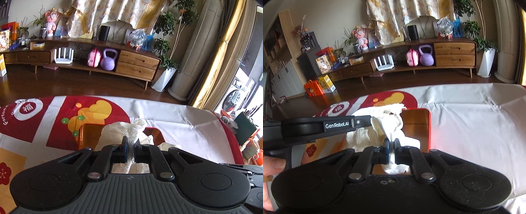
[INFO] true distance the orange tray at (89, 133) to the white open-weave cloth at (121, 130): 5.5 inches
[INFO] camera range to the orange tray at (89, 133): 9.9 inches
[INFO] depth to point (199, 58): 53.0 inches
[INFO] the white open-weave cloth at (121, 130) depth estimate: 5.6 inches
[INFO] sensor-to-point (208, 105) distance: 61.5 inches
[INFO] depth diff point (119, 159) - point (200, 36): -44.0 inches
